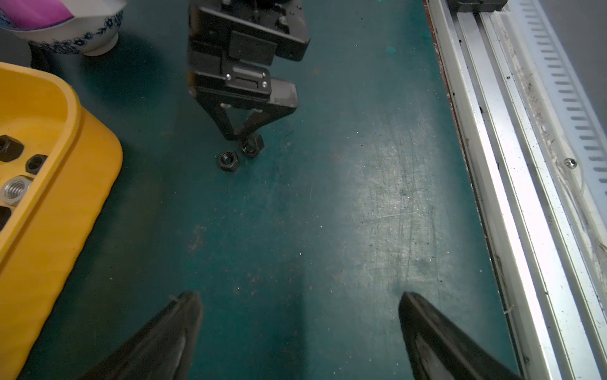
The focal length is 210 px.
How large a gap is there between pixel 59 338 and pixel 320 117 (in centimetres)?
27.9

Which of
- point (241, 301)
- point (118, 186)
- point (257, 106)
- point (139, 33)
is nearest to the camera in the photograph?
point (257, 106)

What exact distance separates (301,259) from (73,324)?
185 mm

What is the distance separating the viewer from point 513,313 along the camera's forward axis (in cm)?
17.1

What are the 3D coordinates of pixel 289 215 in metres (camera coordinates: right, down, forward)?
(-0.009, 0.026, 0.192)

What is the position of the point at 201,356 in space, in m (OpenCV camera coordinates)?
(-0.074, 0.121, 0.160)

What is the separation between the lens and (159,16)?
26.7 cm

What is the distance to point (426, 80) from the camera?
240 millimetres

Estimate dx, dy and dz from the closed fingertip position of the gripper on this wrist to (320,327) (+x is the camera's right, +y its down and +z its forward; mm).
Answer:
(15, 54, 70)

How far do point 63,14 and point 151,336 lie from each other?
277 mm

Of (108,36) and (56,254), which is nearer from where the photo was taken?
(56,254)

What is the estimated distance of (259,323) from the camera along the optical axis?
0.17 metres

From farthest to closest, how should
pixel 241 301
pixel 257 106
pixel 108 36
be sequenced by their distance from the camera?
pixel 108 36, pixel 241 301, pixel 257 106

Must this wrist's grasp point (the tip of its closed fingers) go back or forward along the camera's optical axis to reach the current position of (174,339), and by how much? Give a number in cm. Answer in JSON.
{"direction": "back", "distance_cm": 1.8}

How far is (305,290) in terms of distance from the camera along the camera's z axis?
174mm

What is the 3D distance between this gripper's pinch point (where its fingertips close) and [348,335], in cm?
9.8

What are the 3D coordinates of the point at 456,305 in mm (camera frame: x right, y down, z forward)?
(126, 91, 171)

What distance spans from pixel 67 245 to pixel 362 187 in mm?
245

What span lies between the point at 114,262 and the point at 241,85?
0.583 feet

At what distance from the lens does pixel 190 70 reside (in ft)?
0.39

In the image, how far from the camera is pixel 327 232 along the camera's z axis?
0.19m

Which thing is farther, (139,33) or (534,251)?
(139,33)

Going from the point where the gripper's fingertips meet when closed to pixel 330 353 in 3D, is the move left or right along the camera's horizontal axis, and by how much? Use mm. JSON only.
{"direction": "right", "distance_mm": 23}

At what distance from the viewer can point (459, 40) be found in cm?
26.2

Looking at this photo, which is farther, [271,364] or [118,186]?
[118,186]

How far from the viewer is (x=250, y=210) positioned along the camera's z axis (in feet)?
0.64

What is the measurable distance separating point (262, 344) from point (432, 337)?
0.13 m
